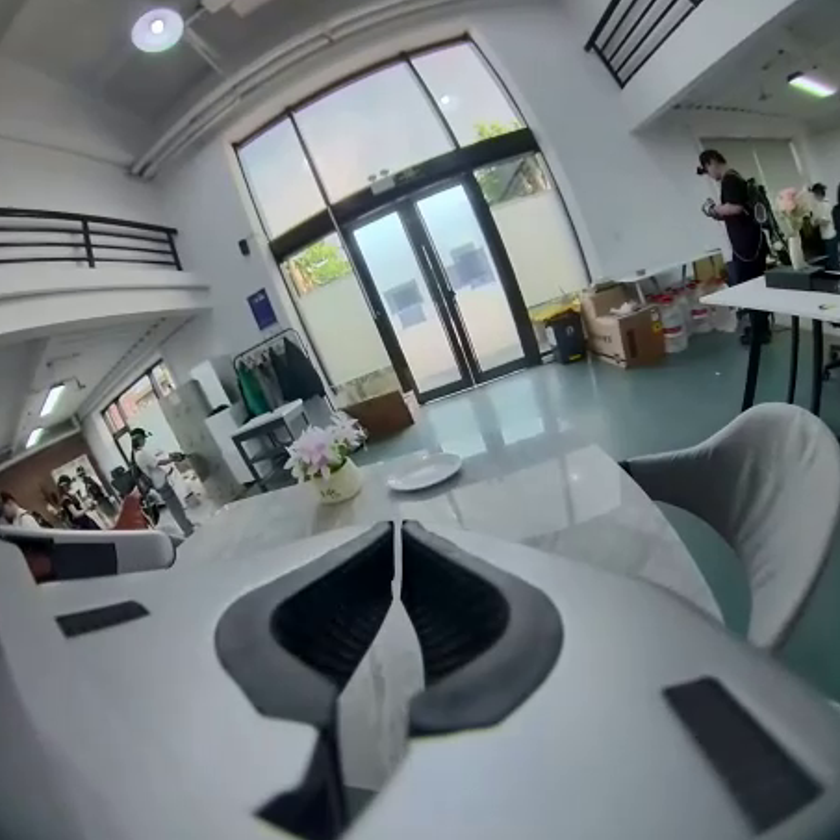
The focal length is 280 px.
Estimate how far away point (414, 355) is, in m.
3.287
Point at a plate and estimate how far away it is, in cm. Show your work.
Pixel: (423, 473)
Opposite edges: (389, 487), (459, 457)
Size in pixels = √((459 - 389)² + (487 - 457)²) = 76 px
True size ≈ 17.3 cm
Depth = focal length × true size / size in pixels = 280 × 17.3 / 76 = 63.7 cm
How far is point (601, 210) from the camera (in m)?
2.325
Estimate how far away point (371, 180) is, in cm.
280.2
